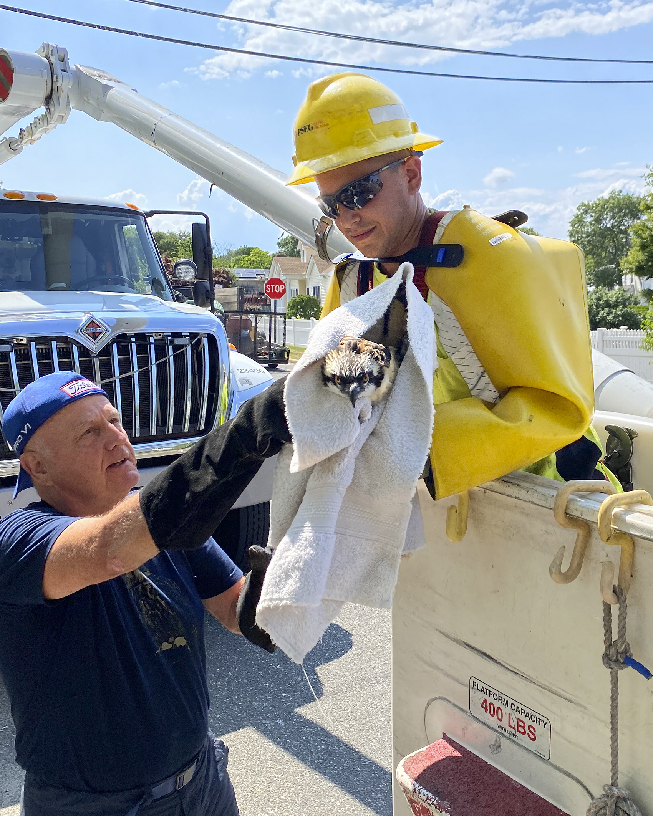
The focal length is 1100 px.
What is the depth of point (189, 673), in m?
2.256
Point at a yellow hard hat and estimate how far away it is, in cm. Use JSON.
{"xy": [349, 125], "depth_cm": 212.6}
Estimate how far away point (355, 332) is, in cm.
171.6
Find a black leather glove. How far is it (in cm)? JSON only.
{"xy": [213, 474], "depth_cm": 178.4}
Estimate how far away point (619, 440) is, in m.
2.953
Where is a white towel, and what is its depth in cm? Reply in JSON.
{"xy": [348, 479], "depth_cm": 171.3}
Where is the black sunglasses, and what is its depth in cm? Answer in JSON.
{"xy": [357, 191], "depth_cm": 216.1}
